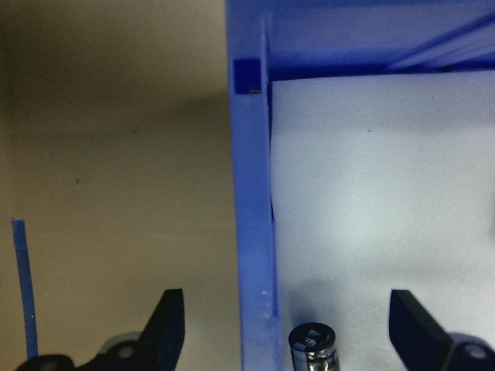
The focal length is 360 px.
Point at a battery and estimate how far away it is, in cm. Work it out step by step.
Location: (314, 343)
Edges: (289, 346), (336, 346)
Span in pixels = 336 − 289 = 47 px
True span ≈ 2.8 cm
Depth = focal length × true span ÷ span in pixels = 360 × 2.8 ÷ 47 = 21.4 cm
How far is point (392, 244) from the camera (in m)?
0.235
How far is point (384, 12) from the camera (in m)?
0.112
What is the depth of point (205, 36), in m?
0.236
